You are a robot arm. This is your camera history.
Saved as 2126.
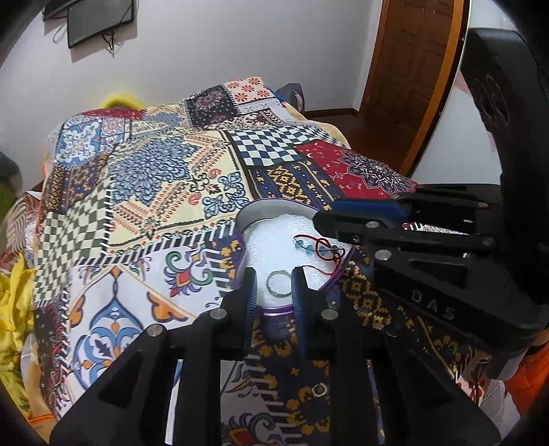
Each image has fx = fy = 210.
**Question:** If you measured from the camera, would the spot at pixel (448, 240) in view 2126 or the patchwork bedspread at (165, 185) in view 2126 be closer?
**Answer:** The spot at pixel (448, 240) in view 2126.

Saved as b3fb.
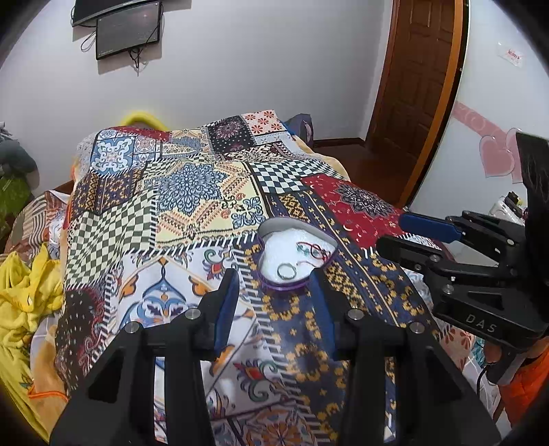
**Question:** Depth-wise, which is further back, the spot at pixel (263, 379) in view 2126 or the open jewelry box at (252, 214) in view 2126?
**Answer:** The open jewelry box at (252, 214) in view 2126.

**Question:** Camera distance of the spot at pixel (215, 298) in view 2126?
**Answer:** Around 0.159 m.

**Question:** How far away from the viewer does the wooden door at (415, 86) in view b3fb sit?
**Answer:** Around 1.206 m.

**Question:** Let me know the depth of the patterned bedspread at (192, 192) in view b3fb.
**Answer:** Around 0.317 m.

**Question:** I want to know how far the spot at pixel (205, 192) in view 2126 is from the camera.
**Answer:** Around 0.221 m.

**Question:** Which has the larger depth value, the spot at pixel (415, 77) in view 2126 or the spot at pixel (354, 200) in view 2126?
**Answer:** The spot at pixel (415, 77) in view 2126.

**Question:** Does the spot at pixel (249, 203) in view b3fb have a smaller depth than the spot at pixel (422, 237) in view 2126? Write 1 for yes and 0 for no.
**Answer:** 0

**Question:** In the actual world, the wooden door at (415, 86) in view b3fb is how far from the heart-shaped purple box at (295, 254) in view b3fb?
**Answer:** Around 1.915 m.

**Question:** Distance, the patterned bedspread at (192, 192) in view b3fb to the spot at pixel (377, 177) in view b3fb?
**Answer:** Around 1.724 m.

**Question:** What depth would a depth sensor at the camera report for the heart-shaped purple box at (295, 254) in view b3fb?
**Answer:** Around 0.246 m.

